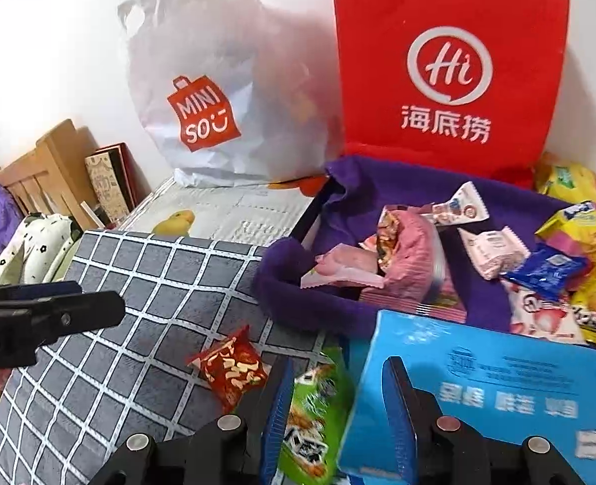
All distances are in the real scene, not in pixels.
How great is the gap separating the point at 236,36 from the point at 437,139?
0.773 feet

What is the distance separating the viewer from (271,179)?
0.39 metres

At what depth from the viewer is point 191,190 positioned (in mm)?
422

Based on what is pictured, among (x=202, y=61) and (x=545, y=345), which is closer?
(x=545, y=345)

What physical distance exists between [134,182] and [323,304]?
0.72 meters

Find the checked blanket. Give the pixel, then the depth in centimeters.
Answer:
(140, 345), 22.9 centimeters

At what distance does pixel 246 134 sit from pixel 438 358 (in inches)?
11.88

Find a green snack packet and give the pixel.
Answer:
(313,420)

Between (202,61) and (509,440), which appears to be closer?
(509,440)

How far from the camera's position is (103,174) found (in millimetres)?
662

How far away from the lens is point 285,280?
0.716ft

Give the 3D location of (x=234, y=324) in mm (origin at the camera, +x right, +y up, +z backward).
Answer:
(-51, -63, -233)

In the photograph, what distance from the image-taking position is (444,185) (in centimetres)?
30.6

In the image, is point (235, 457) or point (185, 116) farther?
point (185, 116)

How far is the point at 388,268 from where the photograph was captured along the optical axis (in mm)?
197

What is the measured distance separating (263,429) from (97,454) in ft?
0.64

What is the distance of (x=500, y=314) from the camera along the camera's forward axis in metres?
0.19

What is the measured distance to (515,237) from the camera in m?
0.24

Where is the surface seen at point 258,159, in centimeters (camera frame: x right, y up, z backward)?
(-4.9, 10.0, -36.3)
